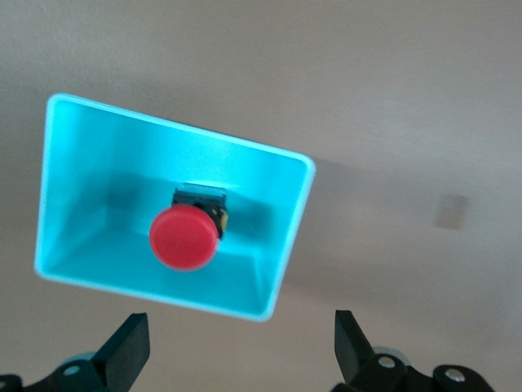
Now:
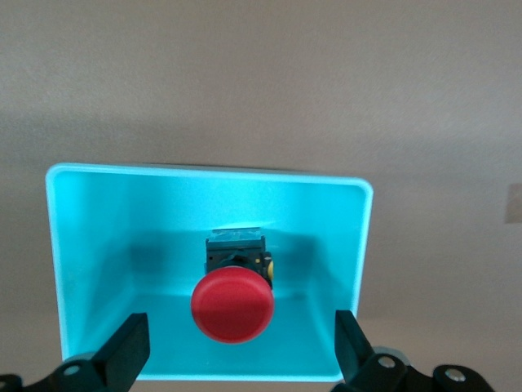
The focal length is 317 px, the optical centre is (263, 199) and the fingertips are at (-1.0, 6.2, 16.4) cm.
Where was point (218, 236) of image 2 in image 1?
[186, 187]
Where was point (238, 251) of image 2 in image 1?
[199, 199]
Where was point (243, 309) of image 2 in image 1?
[191, 241]
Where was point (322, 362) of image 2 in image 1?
[251, 303]
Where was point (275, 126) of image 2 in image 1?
[253, 103]
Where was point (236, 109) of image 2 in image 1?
[223, 81]
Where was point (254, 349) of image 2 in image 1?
[196, 281]
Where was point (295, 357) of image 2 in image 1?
[230, 296]
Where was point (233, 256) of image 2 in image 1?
[194, 201]
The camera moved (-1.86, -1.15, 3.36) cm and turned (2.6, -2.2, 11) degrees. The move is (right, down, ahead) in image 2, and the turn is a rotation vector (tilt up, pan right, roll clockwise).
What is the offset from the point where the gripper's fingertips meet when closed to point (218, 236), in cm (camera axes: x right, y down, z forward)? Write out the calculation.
Match in image 1: (186, 187)
Lens distortion: small
Without the rotation = (186, 187) rotated by (-2.6, 2.2, -11) degrees = (199, 215)
Disparity in y = 215 - 236 = -21 px
Pixels from centre = 215 - 199 = 16 px
Depth = (focal length · move down - pixels from centre · move ahead) / disparity = (317 · (-1.15) - 16 · 3.36) / (-21) = (-364.55 - 53.76) / (-21) = -418.31 / (-21) = 19.9 cm
Right of the camera = (x - centre x) · depth / focal length = (218 - 263) · 19.9 / 317 = -2.8 cm
Down from the camera = (y - centre y) · depth / focal length = (236 - 199) · 19.9 / 317 = 2.3 cm
From the fingertips = (right, down, depth) - fingertips = (-2.8, 2.3, 19.9) - (-1.0, 6.2, 16.4) = (-1.8, -3.9, 3.5) cm
Between the fingers? no
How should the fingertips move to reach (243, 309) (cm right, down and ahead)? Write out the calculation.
Match in image 1: (191, 241)
Lens distortion: small
Without the rotation = (191, 241) rotated by (-2.6, 2.2, -11) degrees = (214, 267)
Disparity in y = 267 - 309 = -42 px
Pixels from centre = 267 - 199 = 68 px
Depth = (focal length · move down - pixels from centre · move ahead) / disparity = (317 · (-1.15) - 68 · 3.36) / (-42) = (-364.55 - 228.48) / (-42) = -593.03 / (-42) = 14.1 cm
Right of the camera = (x - centre x) · depth / focal length = (243 - 263) · 14.1 / 317 = -0.9 cm
Down from the camera = (y - centre y) · depth / focal length = (309 - 199) · 14.1 / 317 = 4.9 cm
From the fingertips = (right, down, depth) - fingertips = (-0.9, 4.9, 14.1) - (-1.0, 6.2, 16.4) = (0.1, -1.3, -2.3) cm
Between the fingers? maybe
